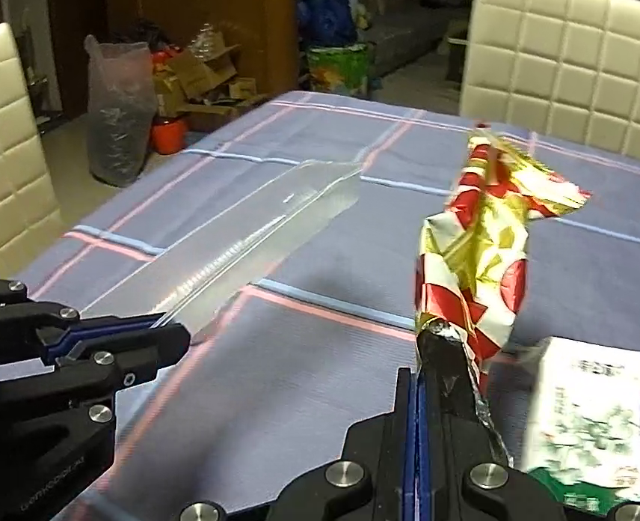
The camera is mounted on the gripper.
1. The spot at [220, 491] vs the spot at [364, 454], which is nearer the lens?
The spot at [364, 454].
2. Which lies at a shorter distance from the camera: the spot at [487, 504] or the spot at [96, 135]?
The spot at [487, 504].
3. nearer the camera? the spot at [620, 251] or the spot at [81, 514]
The spot at [81, 514].
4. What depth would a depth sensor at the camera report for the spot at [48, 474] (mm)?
89 mm.
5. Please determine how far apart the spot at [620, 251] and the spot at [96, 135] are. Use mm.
2386 mm.
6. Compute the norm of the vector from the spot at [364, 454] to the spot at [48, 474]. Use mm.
78 mm.
